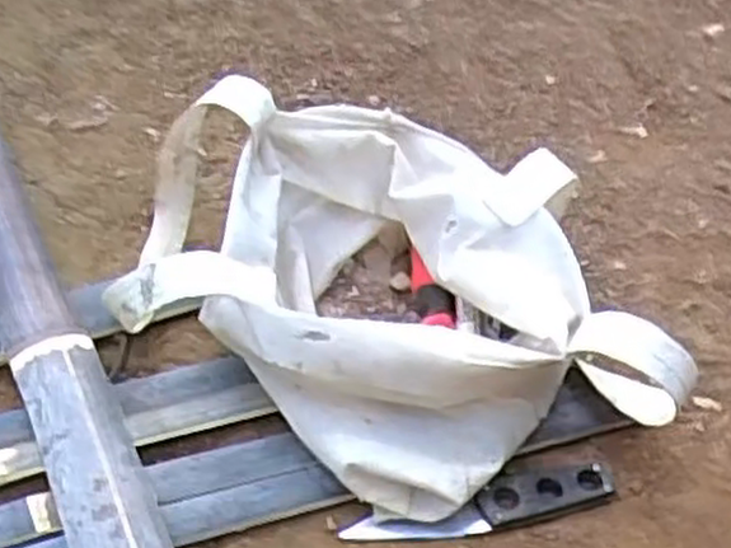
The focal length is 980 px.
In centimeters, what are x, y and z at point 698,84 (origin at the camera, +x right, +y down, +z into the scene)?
(27.9, -15.9, 84.7)

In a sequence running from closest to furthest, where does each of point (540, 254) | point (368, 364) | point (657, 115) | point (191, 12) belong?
point (368, 364) < point (540, 254) < point (657, 115) < point (191, 12)

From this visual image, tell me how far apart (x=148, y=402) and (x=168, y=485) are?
62 millimetres

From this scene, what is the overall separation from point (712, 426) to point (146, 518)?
34.0cm

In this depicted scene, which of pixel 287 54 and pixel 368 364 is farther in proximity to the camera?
pixel 287 54

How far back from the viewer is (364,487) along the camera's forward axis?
530mm

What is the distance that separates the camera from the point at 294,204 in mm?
656

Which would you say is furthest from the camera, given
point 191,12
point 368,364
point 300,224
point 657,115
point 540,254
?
point 191,12

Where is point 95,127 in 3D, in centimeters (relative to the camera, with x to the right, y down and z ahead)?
(-22.8, -12.4, 81.2)

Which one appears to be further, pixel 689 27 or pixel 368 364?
pixel 689 27

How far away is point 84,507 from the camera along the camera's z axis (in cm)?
50.9

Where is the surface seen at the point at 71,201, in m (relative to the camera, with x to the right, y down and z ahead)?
(-0.226, -0.056, 0.735)

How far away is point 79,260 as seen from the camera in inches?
26.98

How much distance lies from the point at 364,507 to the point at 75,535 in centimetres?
15.7

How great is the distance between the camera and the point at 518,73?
867mm

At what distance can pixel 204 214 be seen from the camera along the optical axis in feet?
2.392

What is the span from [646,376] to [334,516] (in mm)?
185

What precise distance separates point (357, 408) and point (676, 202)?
0.332m

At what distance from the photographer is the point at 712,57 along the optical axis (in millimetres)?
870

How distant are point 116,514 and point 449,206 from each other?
263mm

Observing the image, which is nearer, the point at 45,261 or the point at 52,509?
the point at 52,509

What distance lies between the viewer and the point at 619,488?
56.8 cm

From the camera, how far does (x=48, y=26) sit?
3.054 feet
